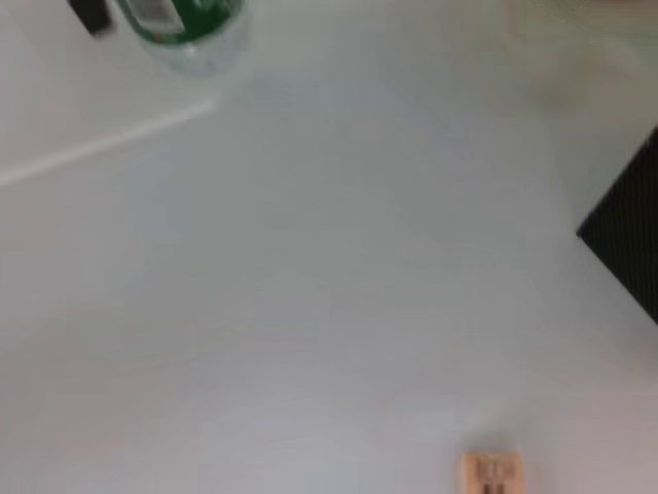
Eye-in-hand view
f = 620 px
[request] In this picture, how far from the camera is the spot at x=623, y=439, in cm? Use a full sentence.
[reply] The spot at x=623, y=439 has a depth from the camera of 24.9 cm.
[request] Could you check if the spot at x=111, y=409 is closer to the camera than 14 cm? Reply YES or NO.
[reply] NO
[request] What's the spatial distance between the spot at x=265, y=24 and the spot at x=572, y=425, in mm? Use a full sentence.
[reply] A string stretched from the spot at x=265, y=24 to the spot at x=572, y=425 would measure 252 mm.
